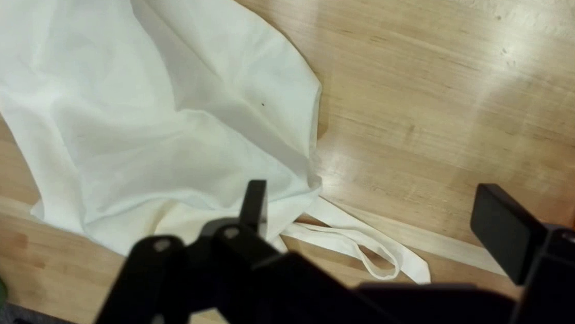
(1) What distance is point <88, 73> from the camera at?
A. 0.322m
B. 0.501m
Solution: A
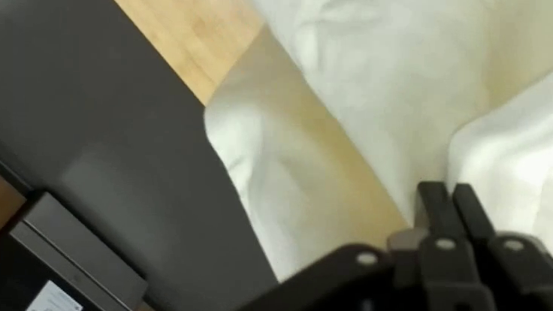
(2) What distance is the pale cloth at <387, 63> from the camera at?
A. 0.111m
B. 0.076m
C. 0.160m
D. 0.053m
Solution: C
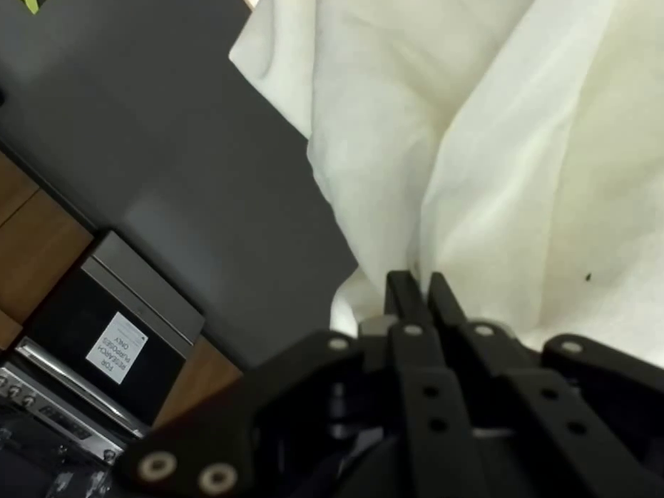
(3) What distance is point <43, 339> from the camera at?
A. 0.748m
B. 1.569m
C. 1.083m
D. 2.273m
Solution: D
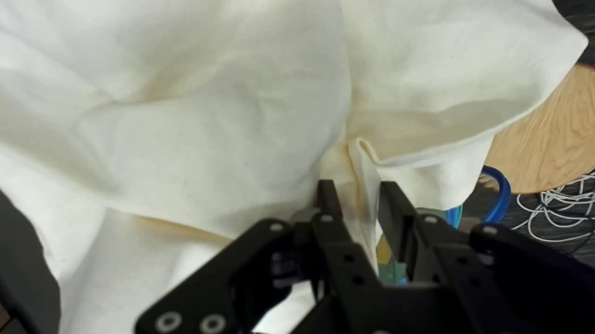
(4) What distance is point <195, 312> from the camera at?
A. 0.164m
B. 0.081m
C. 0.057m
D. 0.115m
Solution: B
